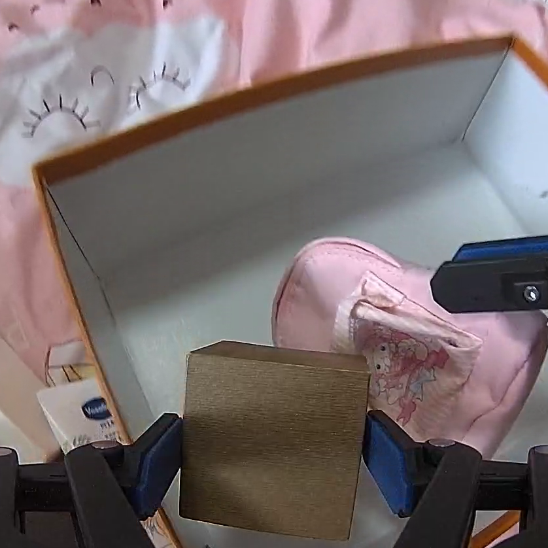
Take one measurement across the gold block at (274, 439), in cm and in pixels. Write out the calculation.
Physical size ≈ 5.4 cm
Opposite edges: (184, 430), (361, 449)
Apparent size = √((361 − 184)² + (449 − 430)²) = 178 px
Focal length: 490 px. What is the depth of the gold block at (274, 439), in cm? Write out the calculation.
Depth = focal length × physical size ÷ apparent size = 490 × 5.4 ÷ 178 = 14.9 cm
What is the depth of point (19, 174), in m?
0.299
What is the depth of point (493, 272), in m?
0.146
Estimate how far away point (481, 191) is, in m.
0.339
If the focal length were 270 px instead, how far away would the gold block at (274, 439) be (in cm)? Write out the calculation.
Depth = focal length × physical size ÷ apparent size = 270 × 5.4 ÷ 178 = 8.2 cm
